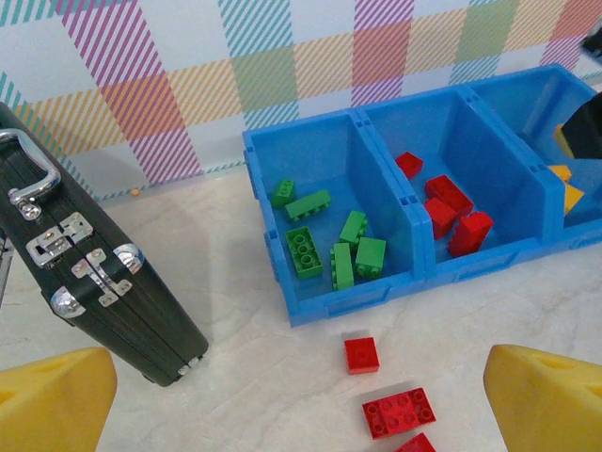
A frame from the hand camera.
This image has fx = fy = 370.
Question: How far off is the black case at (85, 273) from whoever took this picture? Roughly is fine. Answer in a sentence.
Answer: Relative to the camera, the black case at (85, 273) sits at a depth of 24 cm.

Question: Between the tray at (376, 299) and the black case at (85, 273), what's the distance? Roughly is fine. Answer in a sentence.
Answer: The tray at (376, 299) and the black case at (85, 273) are 29 cm apart.

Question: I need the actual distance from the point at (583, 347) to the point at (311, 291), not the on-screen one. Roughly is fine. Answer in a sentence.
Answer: The distance separating the point at (583, 347) and the point at (311, 291) is roughly 30 cm.

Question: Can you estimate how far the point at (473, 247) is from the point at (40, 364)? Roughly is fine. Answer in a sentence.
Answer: As the crow flies, the point at (40, 364) to the point at (473, 247) is 46 cm.

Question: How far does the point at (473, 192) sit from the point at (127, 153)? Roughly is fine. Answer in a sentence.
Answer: The real-world distance between the point at (127, 153) and the point at (473, 192) is approximately 51 cm.

